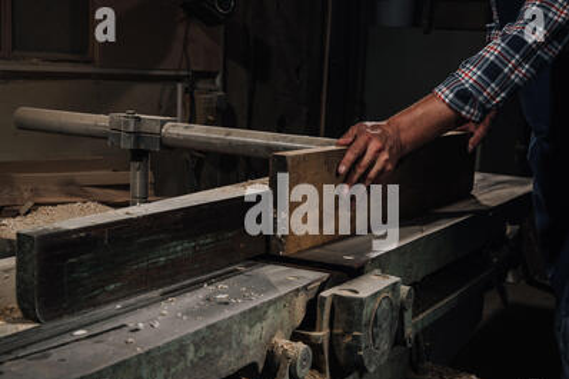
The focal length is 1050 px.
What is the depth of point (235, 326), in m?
1.655
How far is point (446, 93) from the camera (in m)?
2.015
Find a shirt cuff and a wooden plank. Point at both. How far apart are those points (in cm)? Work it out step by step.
Shirt cuff: pixel (461, 99), depth ≈ 200.8 cm
Wooden plank: pixel (130, 252), depth ≈ 170.8 cm
Gap in the image plane ≈ 64.4 cm
Depth gap = 200.8 - 170.8 = 30.0 cm
Total distance = √(gap in the image plane² + depth gap²) = √(64.4² + 30.0²) = 71.0 cm
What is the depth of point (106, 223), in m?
1.662
